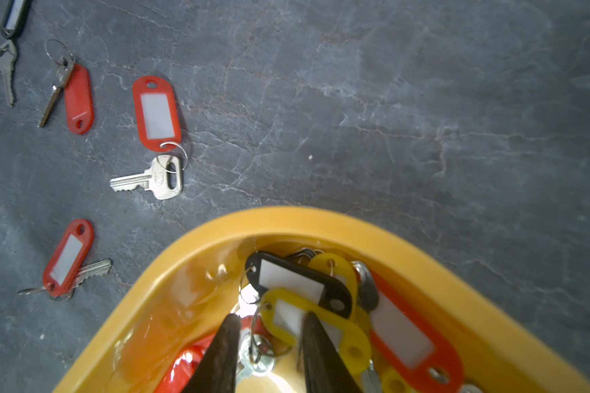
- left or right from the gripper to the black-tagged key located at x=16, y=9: Left.
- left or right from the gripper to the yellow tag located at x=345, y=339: Right.
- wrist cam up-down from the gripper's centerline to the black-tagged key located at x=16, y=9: Up by 12.8cm.
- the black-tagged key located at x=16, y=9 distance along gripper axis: 16.3cm.
